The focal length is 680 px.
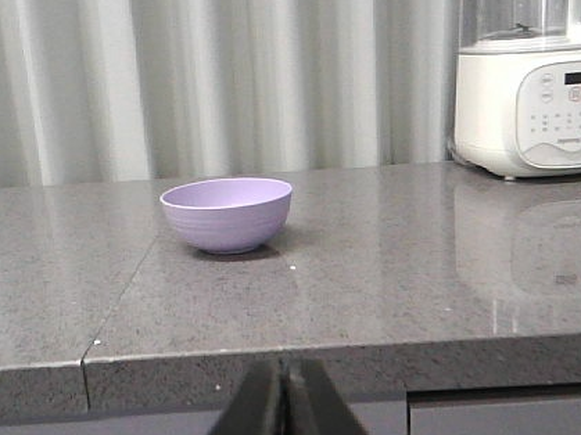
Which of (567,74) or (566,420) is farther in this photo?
(567,74)

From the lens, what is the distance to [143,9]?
3.397 feet

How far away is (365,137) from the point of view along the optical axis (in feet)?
3.557

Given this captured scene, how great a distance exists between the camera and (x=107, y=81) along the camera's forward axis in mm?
1062

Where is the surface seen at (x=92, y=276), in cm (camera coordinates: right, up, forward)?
(-18.4, -5.5, 64.0)

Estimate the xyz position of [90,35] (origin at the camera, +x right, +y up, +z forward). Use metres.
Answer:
(-0.304, 0.278, 1.061)

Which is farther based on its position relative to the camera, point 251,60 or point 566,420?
point 251,60

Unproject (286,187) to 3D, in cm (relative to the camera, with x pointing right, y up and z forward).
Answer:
(-0.4, 3.0, 70.1)

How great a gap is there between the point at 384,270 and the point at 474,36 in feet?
1.759

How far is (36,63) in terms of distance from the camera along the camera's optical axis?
3.407 ft

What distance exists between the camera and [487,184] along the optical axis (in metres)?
0.907

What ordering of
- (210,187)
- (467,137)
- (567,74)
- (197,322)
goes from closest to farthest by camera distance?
1. (197,322)
2. (210,187)
3. (567,74)
4. (467,137)

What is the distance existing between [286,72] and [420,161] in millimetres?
260

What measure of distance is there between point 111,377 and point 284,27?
0.694 m

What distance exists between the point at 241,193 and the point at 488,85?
370mm

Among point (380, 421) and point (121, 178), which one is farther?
point (121, 178)

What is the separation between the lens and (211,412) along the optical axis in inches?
19.37

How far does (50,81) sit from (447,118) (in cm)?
61.1

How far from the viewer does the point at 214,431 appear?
0.090m

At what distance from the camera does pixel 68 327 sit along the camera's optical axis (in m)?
0.525

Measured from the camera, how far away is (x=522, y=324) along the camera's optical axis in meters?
0.485

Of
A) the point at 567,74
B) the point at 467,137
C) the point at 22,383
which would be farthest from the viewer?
the point at 467,137

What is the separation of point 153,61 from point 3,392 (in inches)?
27.20
